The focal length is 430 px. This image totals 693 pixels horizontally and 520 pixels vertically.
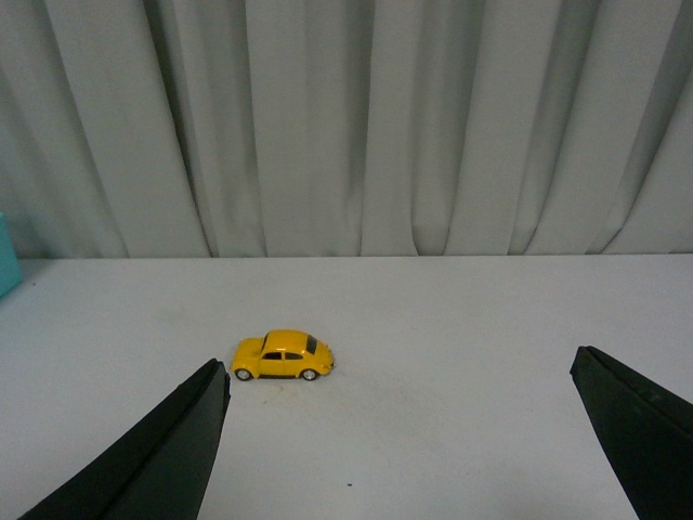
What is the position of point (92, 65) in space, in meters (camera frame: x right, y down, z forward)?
(-0.294, -0.231, 0.494)

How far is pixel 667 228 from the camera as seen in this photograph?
627 millimetres

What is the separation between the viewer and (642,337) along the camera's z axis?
0.521 m

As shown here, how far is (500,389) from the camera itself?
1.451ft

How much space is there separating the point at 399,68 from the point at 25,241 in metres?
0.593

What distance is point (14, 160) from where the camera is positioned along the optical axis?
0.571m

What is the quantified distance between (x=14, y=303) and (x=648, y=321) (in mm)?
853

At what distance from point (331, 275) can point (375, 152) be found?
0.198 m

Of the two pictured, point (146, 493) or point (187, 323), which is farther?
point (187, 323)

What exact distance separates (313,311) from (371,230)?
0.484 feet

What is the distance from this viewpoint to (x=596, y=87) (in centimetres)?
51.4

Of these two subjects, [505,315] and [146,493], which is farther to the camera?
[505,315]

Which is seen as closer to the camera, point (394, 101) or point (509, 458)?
point (509, 458)

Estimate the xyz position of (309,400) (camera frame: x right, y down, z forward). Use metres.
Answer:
(-0.038, 0.134, 0.429)

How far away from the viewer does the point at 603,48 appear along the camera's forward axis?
49.0 cm

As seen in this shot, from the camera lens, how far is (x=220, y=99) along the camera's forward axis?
536 millimetres

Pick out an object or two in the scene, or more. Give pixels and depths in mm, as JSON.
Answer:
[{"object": "toy", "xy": [283, 354], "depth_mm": 426}]

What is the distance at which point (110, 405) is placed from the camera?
428 millimetres
